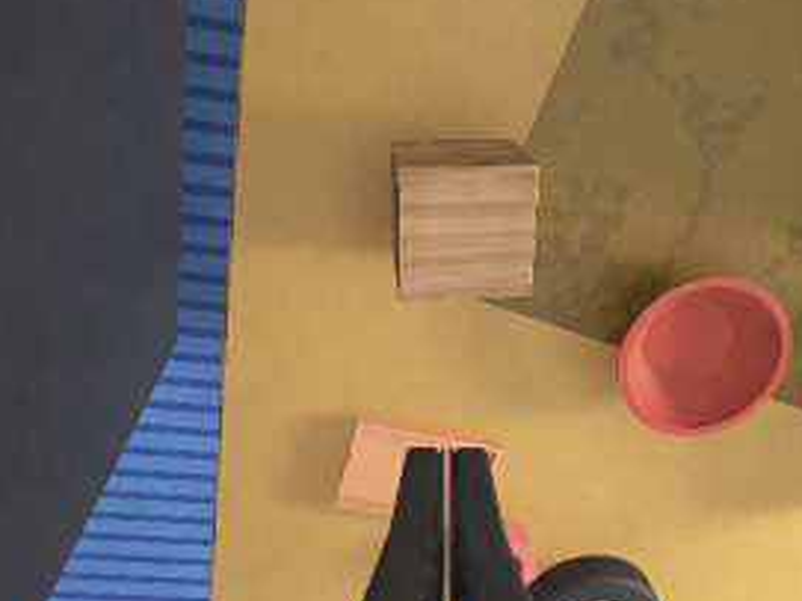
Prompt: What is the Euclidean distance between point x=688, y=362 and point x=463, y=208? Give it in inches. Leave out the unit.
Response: 7

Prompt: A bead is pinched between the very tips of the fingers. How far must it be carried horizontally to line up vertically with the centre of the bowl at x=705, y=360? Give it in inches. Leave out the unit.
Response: 7

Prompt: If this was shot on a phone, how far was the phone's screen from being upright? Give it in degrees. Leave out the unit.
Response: 67

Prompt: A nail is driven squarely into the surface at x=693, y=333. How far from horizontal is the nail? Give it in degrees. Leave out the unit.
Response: 90

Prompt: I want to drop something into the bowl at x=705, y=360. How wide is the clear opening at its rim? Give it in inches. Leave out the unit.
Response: 3

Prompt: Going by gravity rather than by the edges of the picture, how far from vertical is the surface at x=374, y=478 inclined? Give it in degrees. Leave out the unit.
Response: 90

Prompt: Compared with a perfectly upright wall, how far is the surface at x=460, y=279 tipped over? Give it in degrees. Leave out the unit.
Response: 90

